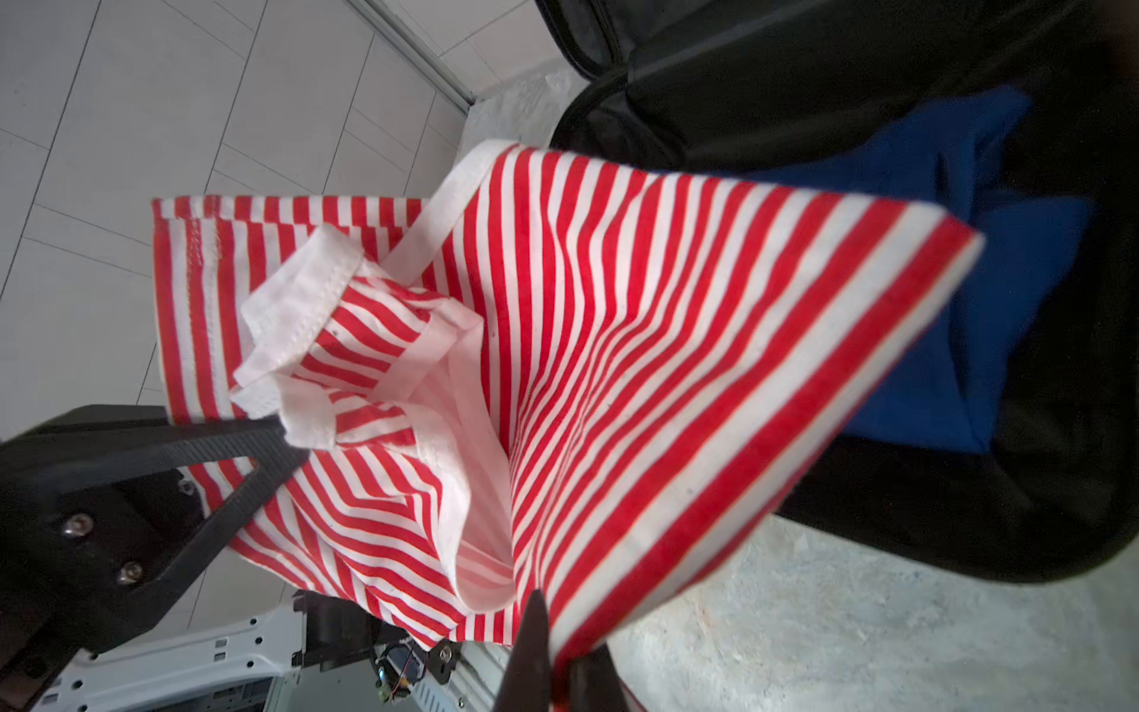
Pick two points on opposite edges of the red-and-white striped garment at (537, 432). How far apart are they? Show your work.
Physical span: about 17.1 cm
Edges: (507, 643), (577, 156)
Apparent span = sqrt((577 - 507)^2 + (643 - 156)^2) = 492 px
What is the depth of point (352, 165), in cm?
71.0
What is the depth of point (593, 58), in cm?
40.5
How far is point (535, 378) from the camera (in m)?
0.15
